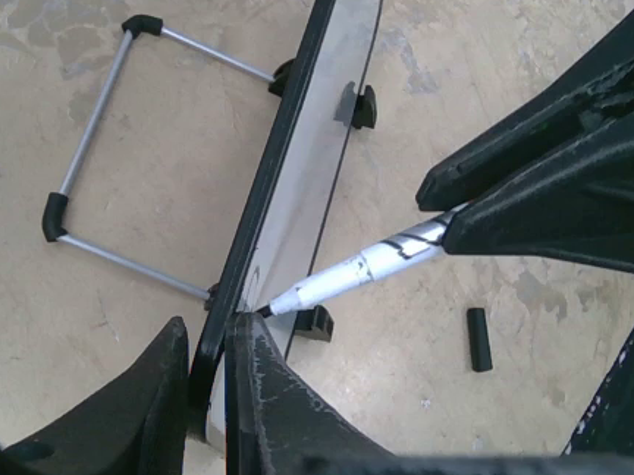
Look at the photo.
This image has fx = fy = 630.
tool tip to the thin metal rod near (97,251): 20.9 cm
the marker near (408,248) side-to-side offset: right: 5.0 cm
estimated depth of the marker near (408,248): 16.9 cm
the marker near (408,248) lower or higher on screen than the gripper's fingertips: higher
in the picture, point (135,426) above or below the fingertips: below
